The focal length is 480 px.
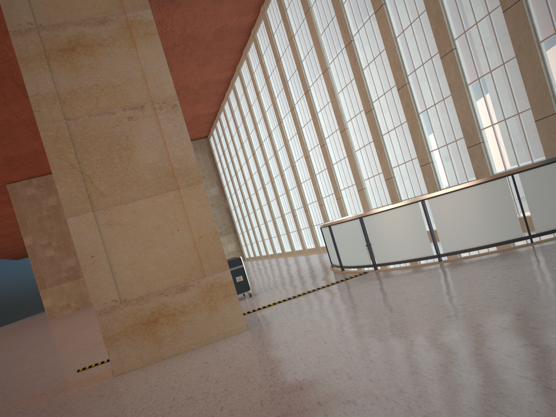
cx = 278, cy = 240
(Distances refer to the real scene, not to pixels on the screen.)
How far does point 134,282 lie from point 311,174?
80.1ft

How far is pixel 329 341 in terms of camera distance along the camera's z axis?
25.5 ft

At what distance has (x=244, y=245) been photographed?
6415 centimetres

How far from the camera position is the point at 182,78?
42.0 m

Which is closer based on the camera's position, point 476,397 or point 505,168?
point 476,397

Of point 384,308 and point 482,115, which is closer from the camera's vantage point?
point 384,308

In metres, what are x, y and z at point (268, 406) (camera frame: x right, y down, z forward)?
(-0.11, 1.96, 5.63)

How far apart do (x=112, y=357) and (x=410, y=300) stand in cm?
628

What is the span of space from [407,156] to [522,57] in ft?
25.8

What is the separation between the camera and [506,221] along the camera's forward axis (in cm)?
1121

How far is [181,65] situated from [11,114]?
1423 cm

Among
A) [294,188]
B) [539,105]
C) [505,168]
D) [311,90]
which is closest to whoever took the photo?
[539,105]

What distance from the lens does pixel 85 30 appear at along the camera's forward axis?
1057 cm

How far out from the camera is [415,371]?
5.36 metres

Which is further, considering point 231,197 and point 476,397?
point 231,197

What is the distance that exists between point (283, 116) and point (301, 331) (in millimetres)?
29038

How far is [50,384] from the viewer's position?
38.6ft

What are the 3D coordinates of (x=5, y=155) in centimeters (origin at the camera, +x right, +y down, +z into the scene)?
(-2723, -850, 4805)

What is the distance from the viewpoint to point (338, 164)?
2937cm

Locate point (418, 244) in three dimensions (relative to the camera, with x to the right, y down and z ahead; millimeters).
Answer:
(3731, 122, 12722)

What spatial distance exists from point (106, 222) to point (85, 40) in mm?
4035

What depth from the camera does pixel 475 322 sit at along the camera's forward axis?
21.3 feet

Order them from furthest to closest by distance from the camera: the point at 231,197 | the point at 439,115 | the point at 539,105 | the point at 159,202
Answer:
the point at 231,197, the point at 439,115, the point at 539,105, the point at 159,202
